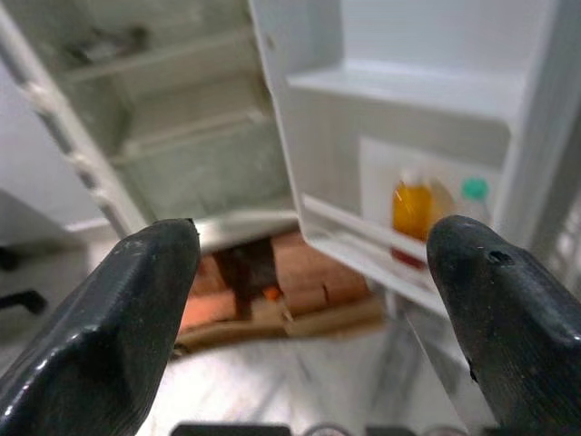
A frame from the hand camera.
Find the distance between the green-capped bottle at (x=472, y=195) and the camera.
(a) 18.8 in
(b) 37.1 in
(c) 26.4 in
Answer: a
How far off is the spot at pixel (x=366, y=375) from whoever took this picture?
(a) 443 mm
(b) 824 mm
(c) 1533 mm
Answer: b
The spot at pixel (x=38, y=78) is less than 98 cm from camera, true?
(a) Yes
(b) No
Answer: a
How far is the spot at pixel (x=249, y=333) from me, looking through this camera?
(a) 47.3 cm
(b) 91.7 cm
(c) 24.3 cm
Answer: b
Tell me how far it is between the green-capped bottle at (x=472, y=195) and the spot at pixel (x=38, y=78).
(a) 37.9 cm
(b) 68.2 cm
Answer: b
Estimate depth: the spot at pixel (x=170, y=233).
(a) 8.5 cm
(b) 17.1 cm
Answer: a
